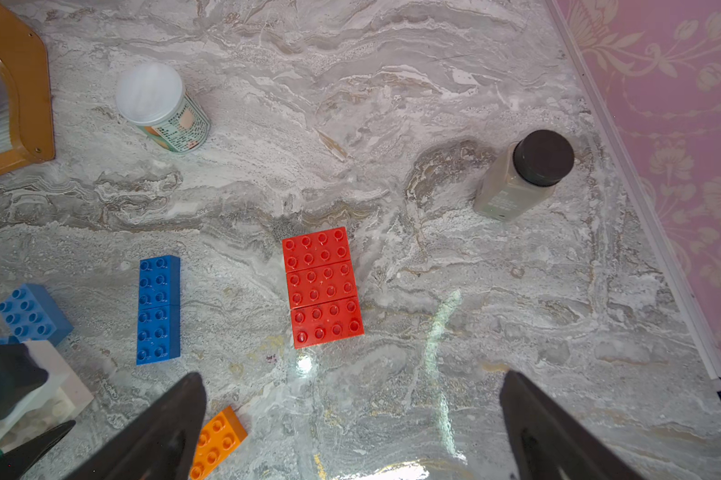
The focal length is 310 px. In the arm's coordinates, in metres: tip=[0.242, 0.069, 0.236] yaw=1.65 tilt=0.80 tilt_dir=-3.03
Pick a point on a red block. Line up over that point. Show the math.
Red block: at (324, 322)
Spot straight below the gripper: (359, 350)
Gap right in the picture ≈ -0.032 m
Gap up in the picture ≈ 0.024 m
Picture right, in the arm's axes = (cos(yaw), sin(yaw)) = (cos(1.65), sin(1.65)) = (-0.079, 0.997)
Picture up, in the arm's axes = (-sin(yaw), cos(yaw)) = (-0.997, -0.079)
Move = gap right * picture right + gap up * picture up = -0.032 * (-0.079, 0.997) + 0.024 * (-0.997, -0.079) = (-0.021, -0.034) m
Goal = tip + move = (0.242, 0.069) + (-0.021, -0.034) = (0.221, 0.035) m
Distance to move = sqrt((-0.021)^2 + (-0.034)^2) = 0.040 m
Lined up before moving (within 0.02 m)? 0.040 >= 0.02, so no
